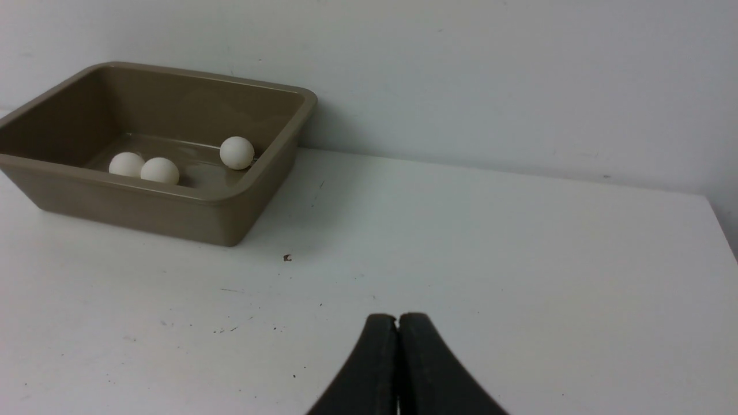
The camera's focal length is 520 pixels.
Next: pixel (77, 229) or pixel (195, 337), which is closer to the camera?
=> pixel (195, 337)
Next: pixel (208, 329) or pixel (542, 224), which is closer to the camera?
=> pixel (208, 329)
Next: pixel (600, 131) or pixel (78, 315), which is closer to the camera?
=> pixel (78, 315)
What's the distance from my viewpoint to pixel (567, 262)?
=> 53.2 cm
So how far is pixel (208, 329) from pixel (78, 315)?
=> 12.0 cm
